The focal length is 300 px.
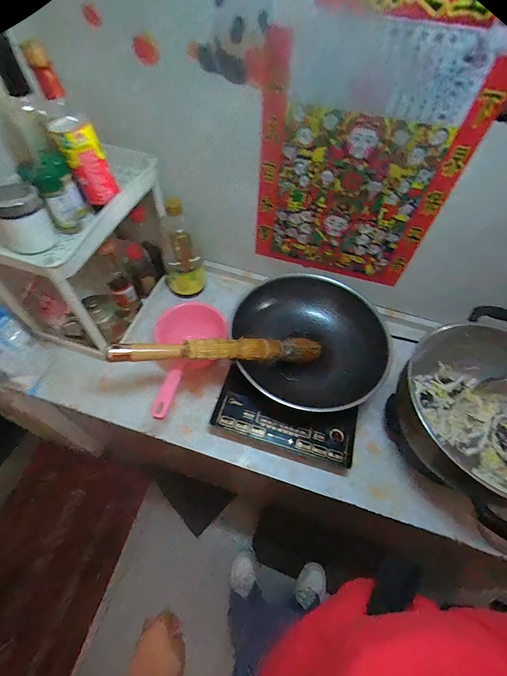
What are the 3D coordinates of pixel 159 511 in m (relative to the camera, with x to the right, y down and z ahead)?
(-0.352, 0.652, 1.139)

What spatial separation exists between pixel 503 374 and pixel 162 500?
3.728 ft

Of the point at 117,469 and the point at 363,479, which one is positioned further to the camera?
the point at 117,469

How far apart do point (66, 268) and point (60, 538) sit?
41.04 inches

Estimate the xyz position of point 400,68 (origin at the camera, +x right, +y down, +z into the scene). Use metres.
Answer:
(0.195, -0.358, 0.402)

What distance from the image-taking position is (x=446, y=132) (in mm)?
428

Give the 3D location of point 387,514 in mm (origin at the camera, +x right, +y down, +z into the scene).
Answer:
(246, 324, 555)

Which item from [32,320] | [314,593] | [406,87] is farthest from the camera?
[314,593]

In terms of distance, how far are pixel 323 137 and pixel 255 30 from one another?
171 millimetres

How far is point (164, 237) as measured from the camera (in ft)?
2.35

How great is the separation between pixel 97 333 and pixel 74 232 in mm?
190

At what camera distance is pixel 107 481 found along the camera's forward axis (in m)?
1.14

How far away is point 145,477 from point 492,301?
4.003ft

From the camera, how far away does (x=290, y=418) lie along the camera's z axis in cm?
60.5

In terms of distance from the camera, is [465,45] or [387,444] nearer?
[465,45]

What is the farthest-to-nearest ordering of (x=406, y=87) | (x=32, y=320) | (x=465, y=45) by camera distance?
(x=32, y=320) → (x=406, y=87) → (x=465, y=45)

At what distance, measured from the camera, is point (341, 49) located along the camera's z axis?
0.43 metres

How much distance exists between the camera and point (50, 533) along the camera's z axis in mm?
1037

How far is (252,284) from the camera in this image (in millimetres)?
821

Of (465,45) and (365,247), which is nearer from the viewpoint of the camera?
(465,45)

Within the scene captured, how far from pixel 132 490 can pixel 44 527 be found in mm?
290

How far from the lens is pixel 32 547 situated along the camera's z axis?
3.281 feet

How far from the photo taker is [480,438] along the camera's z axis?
0.55 m
